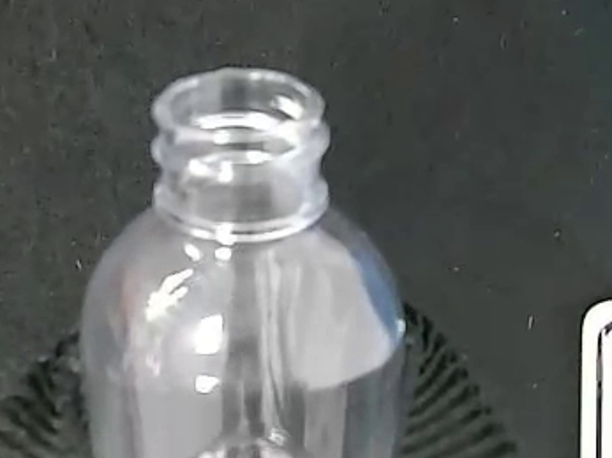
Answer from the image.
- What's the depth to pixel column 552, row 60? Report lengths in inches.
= 8.7
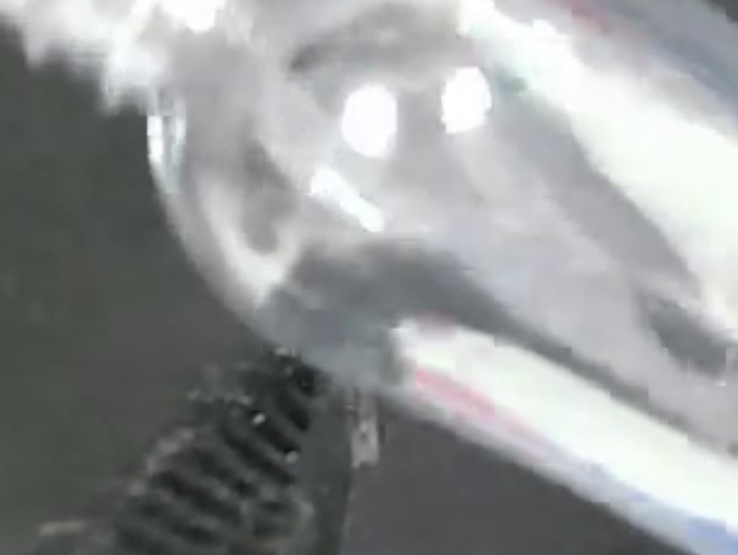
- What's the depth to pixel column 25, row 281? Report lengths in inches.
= 4.9
